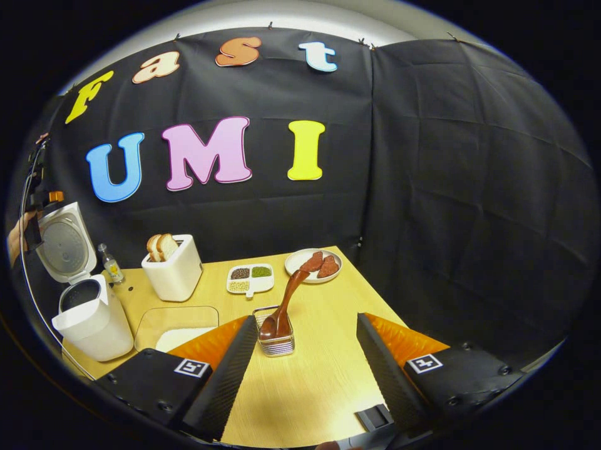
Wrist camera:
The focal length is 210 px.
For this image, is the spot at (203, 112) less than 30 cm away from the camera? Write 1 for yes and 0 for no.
0
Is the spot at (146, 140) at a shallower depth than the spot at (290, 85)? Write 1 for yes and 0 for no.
1
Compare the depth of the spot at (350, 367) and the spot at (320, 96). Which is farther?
spot at (320, 96)
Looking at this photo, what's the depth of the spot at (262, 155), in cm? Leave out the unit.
76.6
